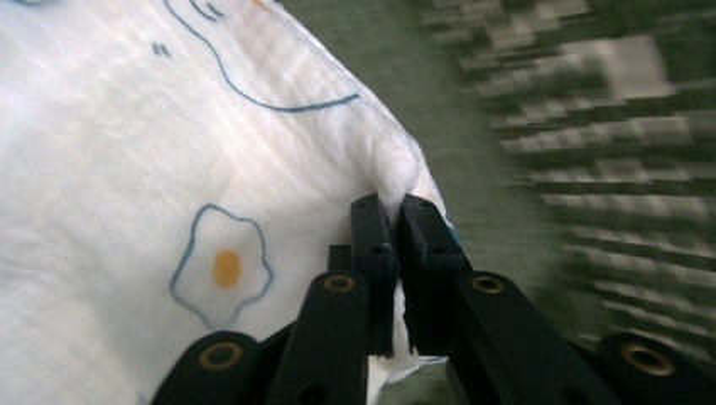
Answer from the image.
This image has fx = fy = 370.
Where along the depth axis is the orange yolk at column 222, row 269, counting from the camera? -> 114 mm
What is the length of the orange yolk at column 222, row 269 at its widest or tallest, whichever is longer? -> 12 mm
